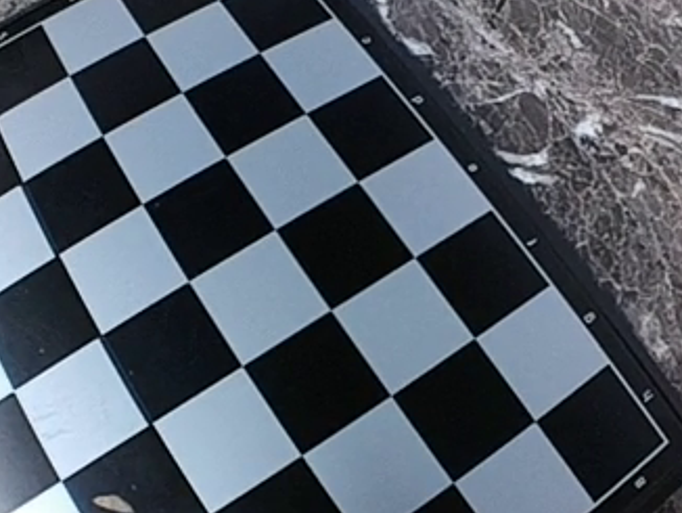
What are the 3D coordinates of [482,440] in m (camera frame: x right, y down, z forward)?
(0.041, 0.054, 0.204)

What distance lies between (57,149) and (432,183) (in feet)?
0.421

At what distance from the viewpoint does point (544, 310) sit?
0.220m

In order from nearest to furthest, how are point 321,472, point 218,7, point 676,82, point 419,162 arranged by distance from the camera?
point 321,472 → point 419,162 → point 218,7 → point 676,82

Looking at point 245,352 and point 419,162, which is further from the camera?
point 419,162

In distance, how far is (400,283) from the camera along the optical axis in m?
0.221

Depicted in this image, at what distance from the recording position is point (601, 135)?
26.7cm

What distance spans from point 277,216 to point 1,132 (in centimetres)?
10.6

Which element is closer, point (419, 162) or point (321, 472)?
point (321, 472)

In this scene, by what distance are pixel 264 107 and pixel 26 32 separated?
4.06 inches

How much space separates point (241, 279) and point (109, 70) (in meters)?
0.096

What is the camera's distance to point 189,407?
203mm

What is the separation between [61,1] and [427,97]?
149 millimetres

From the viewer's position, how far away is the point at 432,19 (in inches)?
11.15

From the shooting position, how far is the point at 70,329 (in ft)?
0.689

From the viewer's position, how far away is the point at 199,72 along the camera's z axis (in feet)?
0.812

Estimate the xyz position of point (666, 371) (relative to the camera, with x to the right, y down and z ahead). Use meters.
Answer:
(0.114, 0.040, 0.232)

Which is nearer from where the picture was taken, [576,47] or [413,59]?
[413,59]

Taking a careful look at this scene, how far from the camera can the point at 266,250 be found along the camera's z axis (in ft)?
0.732

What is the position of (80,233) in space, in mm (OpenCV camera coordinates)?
(-84, -8, 222)

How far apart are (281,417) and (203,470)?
0.027 metres

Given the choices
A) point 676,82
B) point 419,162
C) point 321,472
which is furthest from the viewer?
point 676,82

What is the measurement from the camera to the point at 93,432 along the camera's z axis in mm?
199
